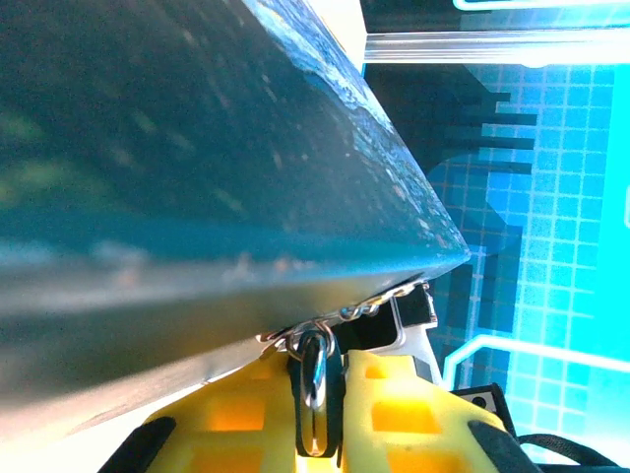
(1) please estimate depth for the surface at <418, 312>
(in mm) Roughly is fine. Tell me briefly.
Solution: From where the picture was taken, the surface at <418, 312> is about 205 millimetres away.
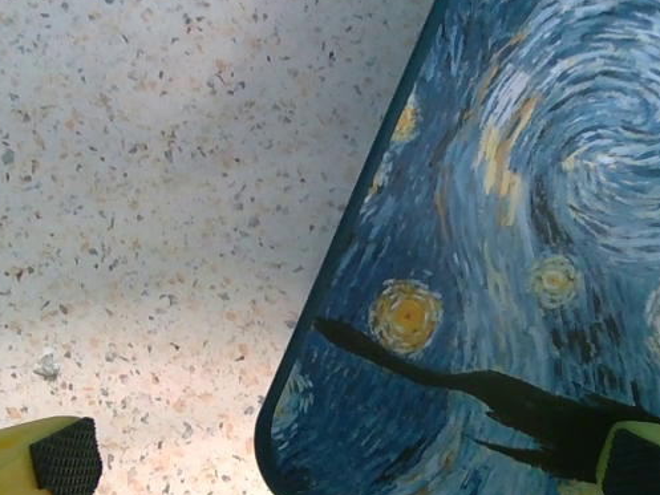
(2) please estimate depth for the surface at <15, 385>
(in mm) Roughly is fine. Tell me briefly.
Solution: From where the picture was taken, the surface at <15, 385> is about 170 millimetres away.
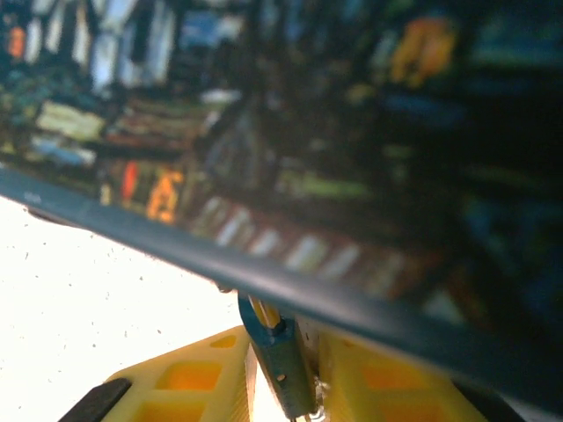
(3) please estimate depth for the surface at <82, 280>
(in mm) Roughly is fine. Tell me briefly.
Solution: From where the picture was taken, the surface at <82, 280> is about 142 millimetres away.
